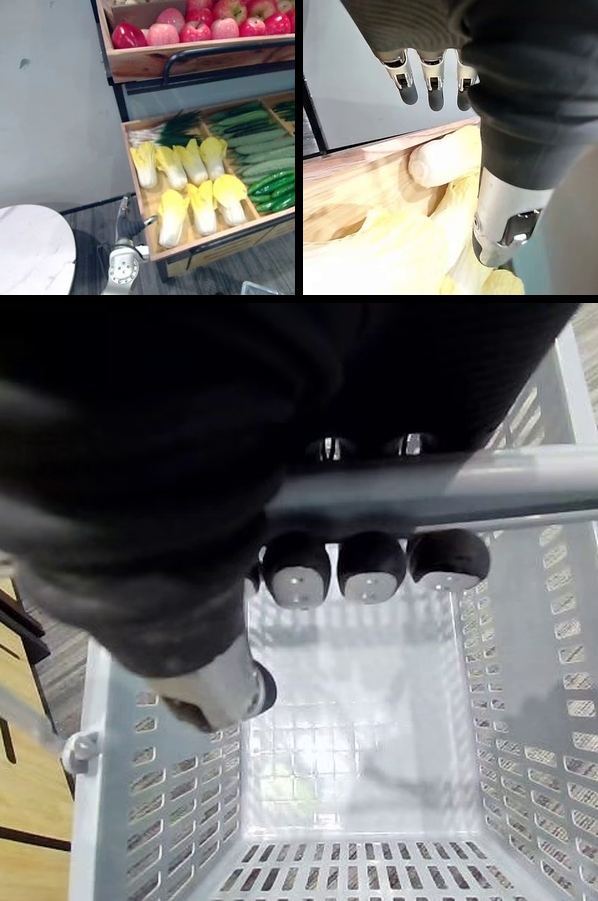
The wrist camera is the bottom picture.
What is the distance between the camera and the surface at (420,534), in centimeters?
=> 8.4
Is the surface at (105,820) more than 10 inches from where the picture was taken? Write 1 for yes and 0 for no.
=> 0
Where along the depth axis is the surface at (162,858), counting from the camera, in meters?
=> 0.203
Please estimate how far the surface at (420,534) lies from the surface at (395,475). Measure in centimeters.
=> 1.5
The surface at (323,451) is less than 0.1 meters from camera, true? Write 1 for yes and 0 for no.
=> 1
